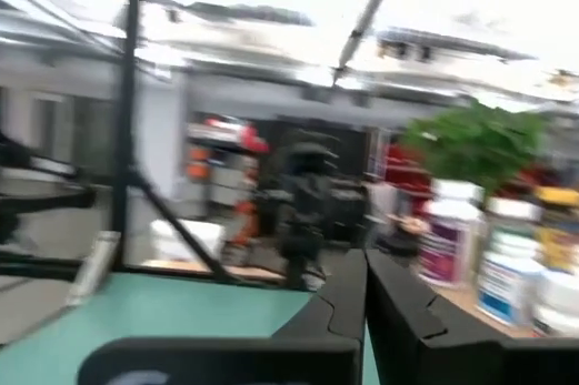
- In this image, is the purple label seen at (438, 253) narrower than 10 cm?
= yep
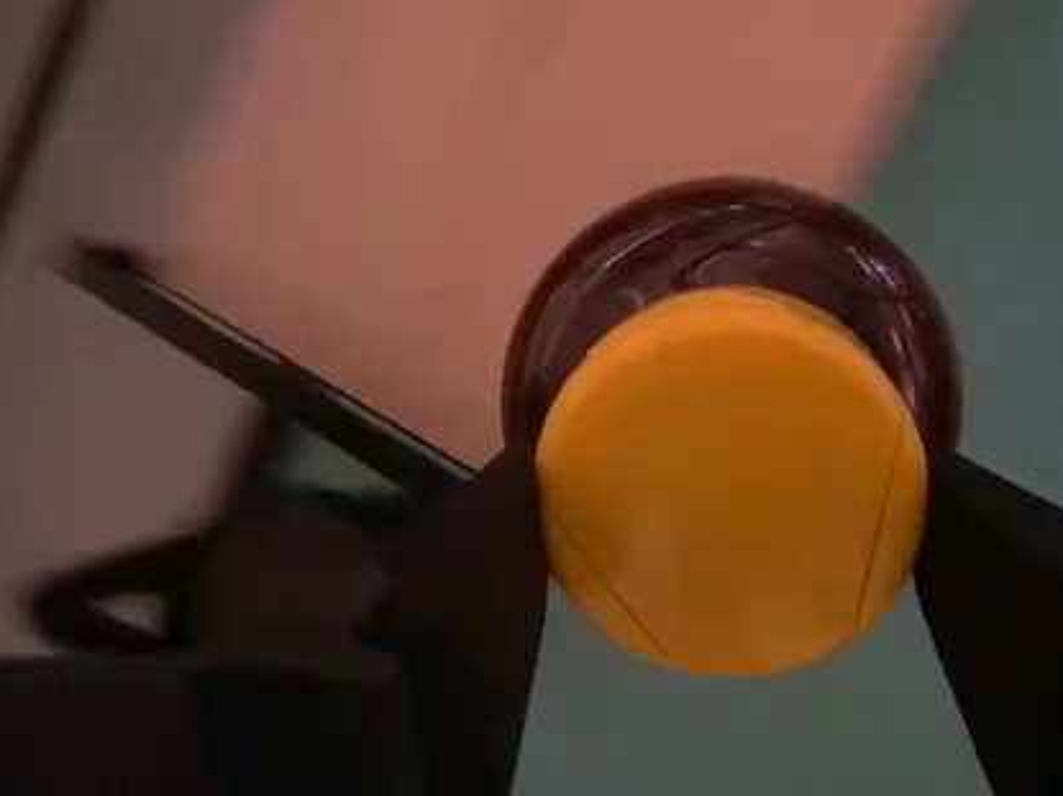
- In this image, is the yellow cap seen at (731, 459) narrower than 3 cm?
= nope
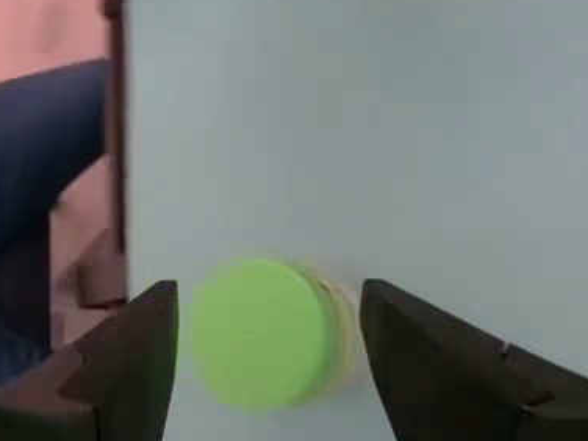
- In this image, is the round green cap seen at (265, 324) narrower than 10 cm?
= yep
